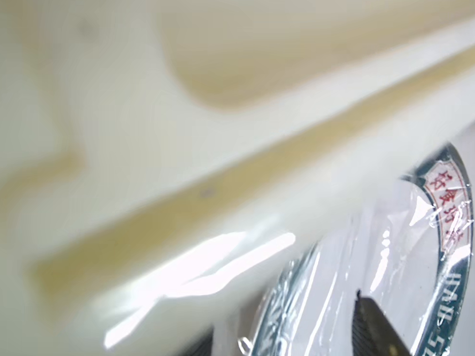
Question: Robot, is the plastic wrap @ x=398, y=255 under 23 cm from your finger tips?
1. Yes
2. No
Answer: 1

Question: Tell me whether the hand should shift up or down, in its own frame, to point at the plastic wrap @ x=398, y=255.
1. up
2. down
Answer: 2

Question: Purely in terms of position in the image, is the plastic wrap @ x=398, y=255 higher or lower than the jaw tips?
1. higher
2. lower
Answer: 1

